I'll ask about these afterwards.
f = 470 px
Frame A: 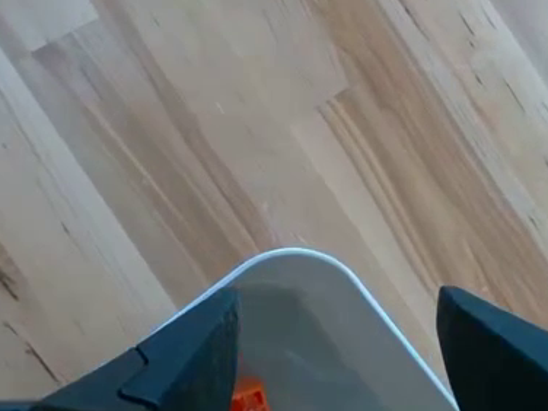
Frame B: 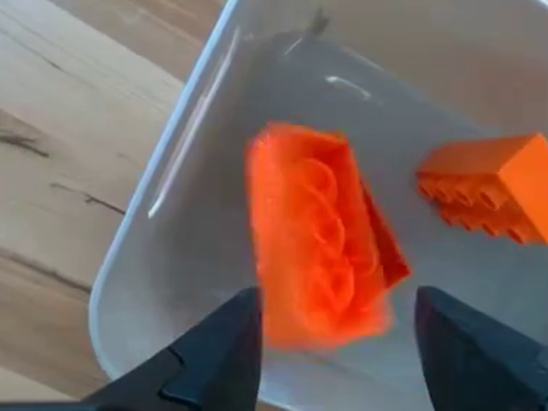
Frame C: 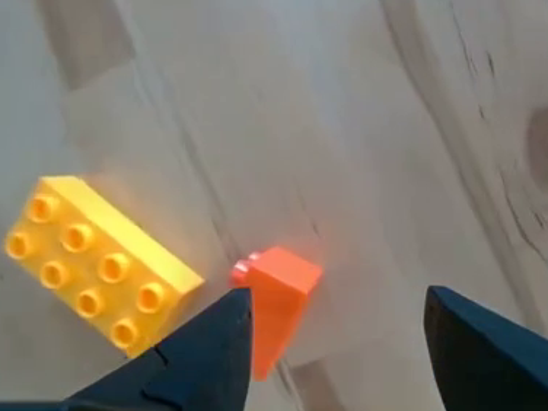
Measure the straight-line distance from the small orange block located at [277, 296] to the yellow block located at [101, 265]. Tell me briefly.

I'd say 6.3 cm.

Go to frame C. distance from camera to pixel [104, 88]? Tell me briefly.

It's about 18.1 cm away.

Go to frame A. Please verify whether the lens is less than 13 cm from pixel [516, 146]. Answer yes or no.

no

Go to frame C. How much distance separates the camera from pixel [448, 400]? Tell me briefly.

I'd estimate 9.0 cm.

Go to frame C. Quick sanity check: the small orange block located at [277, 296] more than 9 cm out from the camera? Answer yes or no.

yes

